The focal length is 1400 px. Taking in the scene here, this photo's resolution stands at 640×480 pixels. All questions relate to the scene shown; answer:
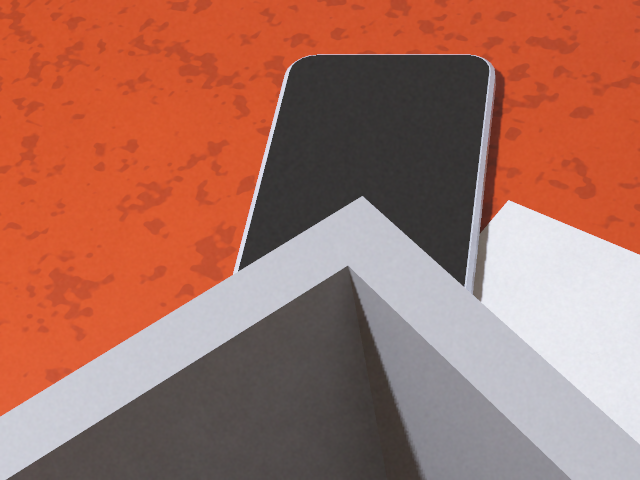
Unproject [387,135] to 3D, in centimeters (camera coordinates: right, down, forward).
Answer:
(2.3, -3.6, 47.9)

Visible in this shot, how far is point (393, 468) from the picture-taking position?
261mm

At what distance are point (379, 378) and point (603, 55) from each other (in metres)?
0.295

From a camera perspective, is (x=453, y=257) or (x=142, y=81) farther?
(x=142, y=81)

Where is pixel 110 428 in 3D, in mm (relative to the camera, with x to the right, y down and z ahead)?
(-32, 29, 212)

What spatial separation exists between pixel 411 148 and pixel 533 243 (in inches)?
2.18

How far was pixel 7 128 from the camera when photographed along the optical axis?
0.523m

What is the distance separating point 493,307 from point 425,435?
201 millimetres

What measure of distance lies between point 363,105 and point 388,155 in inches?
1.09

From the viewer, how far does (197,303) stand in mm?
222

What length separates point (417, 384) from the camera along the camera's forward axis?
0.225m

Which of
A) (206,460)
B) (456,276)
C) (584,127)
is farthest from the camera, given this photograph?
(584,127)

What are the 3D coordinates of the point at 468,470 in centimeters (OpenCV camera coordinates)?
(2.4, 3.7, 22.6)

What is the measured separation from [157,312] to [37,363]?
0.041 metres

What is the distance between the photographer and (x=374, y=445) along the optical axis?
0.850 ft

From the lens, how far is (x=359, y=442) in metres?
0.256

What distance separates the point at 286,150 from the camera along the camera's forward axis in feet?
1.579

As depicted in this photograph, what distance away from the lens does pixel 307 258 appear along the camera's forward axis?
0.226 meters

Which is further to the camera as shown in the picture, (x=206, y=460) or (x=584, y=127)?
(x=584, y=127)

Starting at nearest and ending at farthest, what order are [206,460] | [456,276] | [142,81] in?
1. [206,460]
2. [456,276]
3. [142,81]

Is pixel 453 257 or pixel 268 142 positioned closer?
pixel 453 257

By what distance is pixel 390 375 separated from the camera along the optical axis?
0.769 ft

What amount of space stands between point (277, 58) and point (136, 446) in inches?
12.91
